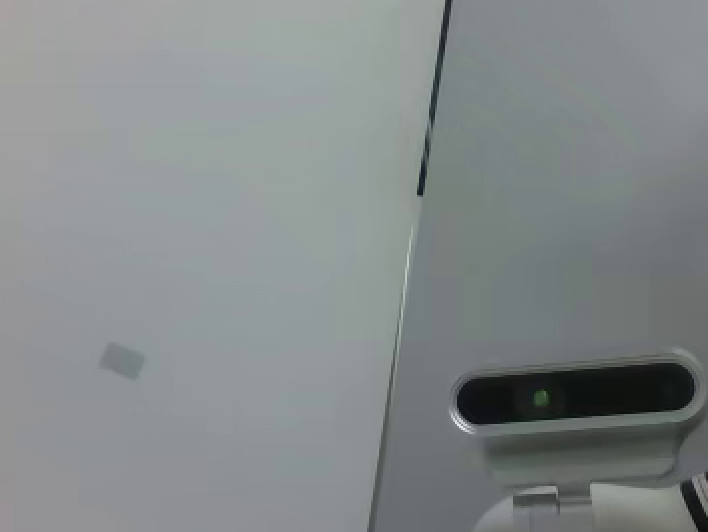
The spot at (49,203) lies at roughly 90 cm from the camera.
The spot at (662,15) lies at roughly 159 cm from the camera.
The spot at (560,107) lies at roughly 159 cm from the camera.
